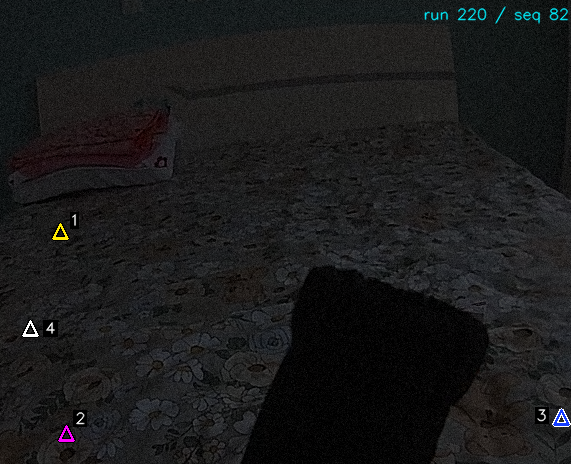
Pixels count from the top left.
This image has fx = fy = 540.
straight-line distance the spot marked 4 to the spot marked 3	0.89m
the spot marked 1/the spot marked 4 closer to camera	The spot marked 4
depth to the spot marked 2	0.59m
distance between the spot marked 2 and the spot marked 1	1.05m
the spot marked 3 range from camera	0.52m
